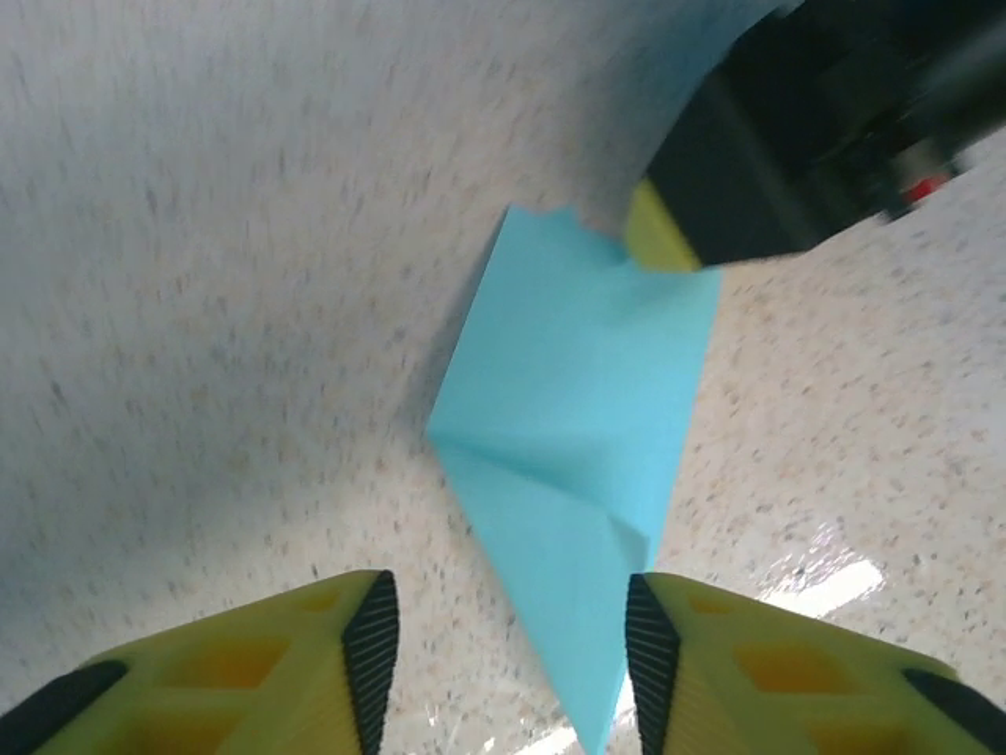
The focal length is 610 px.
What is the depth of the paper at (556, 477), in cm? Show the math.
True span ≈ 9.6 cm
Edges: (432, 444), (666, 506)
Span in pixels = √((666 − 432)² + (506 − 444)²) = 242 px
Depth = focal length × true span ÷ span in pixels = 610 × 9.6 ÷ 242 = 24.2 cm
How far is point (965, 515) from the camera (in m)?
0.246
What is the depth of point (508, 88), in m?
0.263
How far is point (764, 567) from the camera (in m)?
0.240
